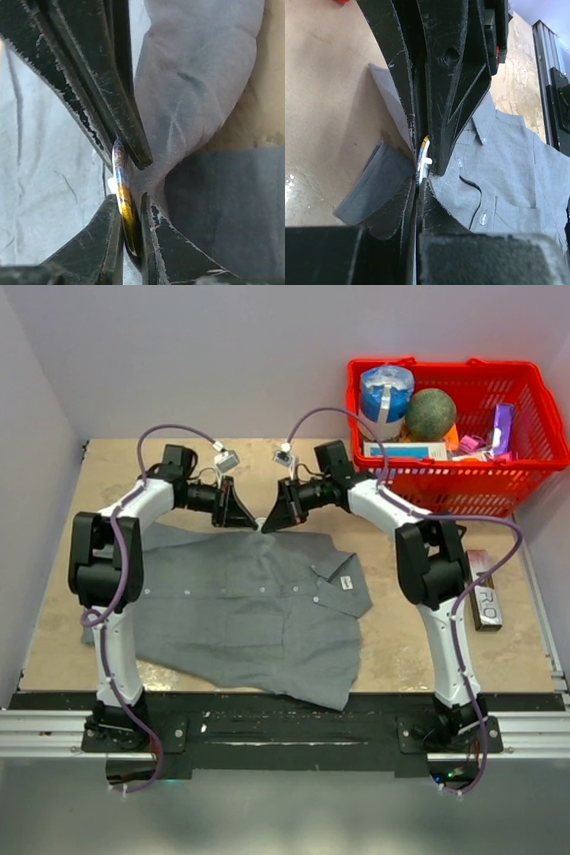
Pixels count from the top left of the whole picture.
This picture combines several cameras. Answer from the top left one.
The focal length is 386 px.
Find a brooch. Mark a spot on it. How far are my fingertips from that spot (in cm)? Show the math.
Where the fingertips would meet: at (133, 203), depth ≈ 14.9 cm
Brooch: at (127, 187), depth ≈ 12.6 cm
Ahead = object depth - fingertip depth = 12.6 - 14.9 = -2.3 cm
Right of the fingertips ≈ -0.2 cm
Down from the fingertips ≈ -0.8 cm
Distance = √(ahead² + right² + down²) = √((-2.3)² + (-0.2)² + (-0.8)²) = 2.4 cm
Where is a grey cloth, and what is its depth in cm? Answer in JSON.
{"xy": [208, 45], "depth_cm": 22.2}
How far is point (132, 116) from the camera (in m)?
0.133
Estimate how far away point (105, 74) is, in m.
0.124
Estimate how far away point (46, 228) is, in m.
0.360
